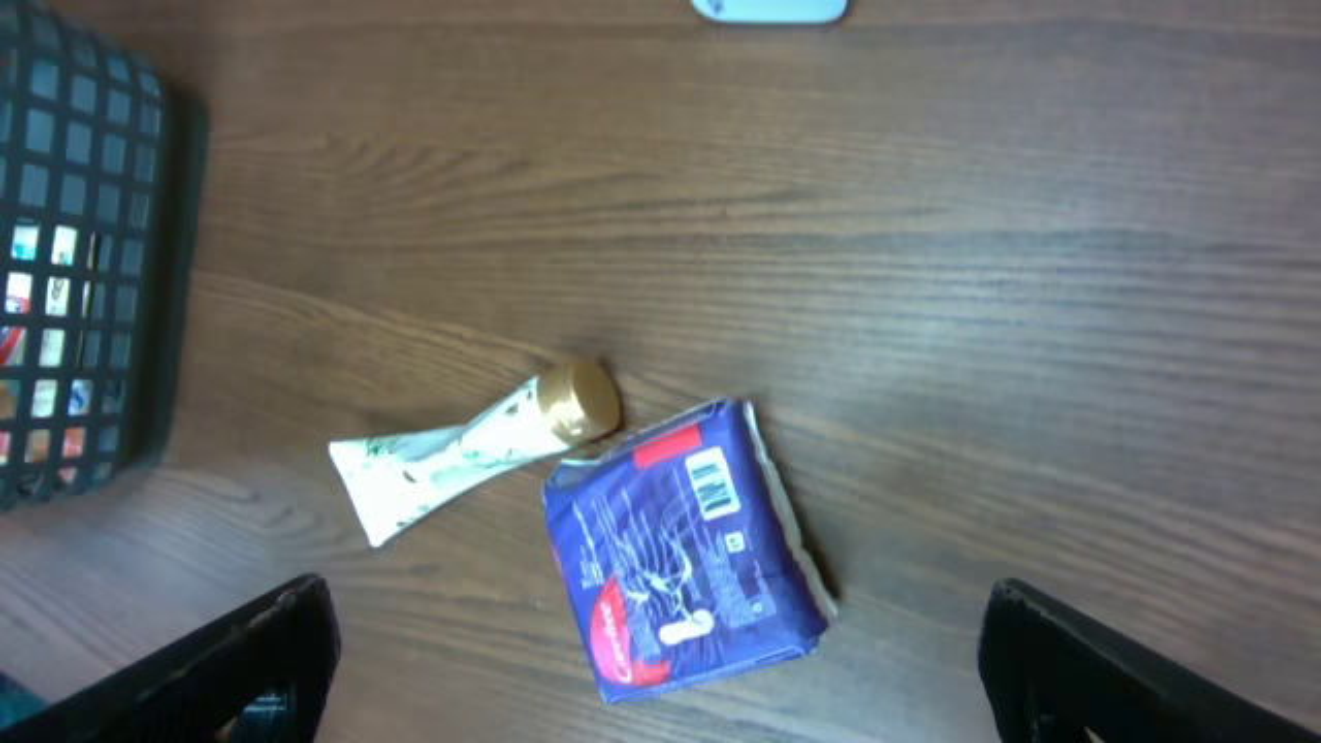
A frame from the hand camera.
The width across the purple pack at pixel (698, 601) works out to 13 cm.
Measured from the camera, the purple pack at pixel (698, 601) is 33 cm away.
